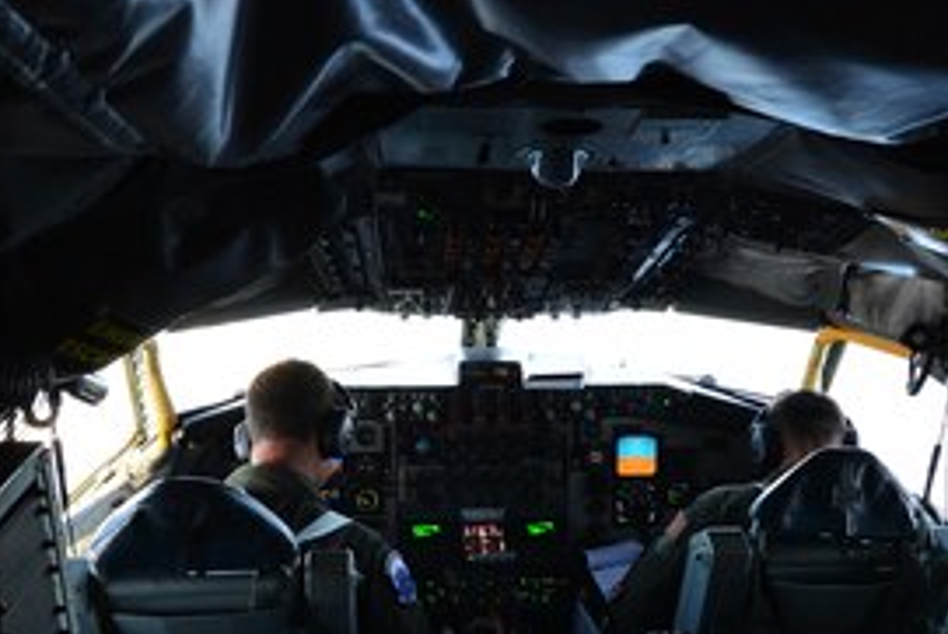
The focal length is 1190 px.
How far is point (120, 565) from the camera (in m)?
2.200
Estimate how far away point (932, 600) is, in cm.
247.3
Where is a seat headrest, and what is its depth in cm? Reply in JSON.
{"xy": [194, 534], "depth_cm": 219.9}
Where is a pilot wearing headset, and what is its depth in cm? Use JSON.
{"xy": [292, 495], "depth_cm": 260.4}
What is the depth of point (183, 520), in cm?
220.0
